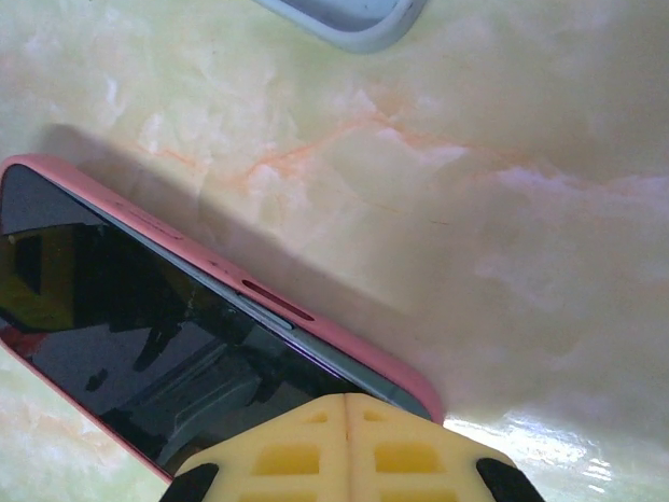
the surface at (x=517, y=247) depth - 96 mm.
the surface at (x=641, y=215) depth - 87 mm.
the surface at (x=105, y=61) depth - 129 mm.
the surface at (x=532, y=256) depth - 96 mm.
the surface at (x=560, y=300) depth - 95 mm.
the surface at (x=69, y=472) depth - 162 mm.
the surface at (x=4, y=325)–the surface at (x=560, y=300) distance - 174 mm.
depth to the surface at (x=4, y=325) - 145 mm.
